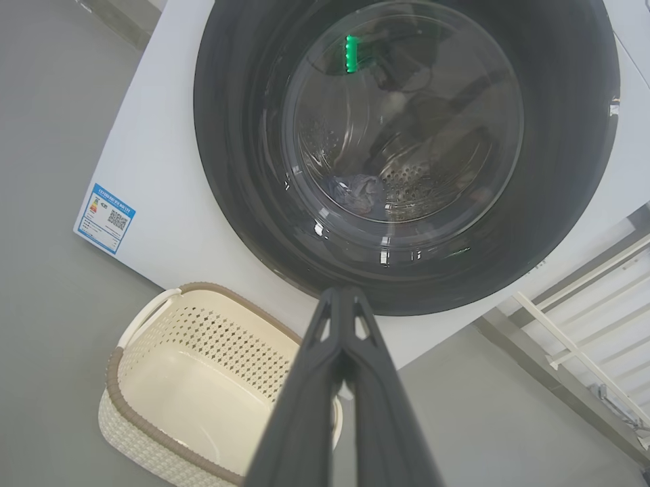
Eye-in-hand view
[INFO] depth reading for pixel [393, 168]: 42.0 cm
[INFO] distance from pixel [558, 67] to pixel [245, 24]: 31.3 cm
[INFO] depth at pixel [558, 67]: 29.8 cm
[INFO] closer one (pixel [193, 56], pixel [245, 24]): Pixel [245, 24]
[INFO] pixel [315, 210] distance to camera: 44.4 cm
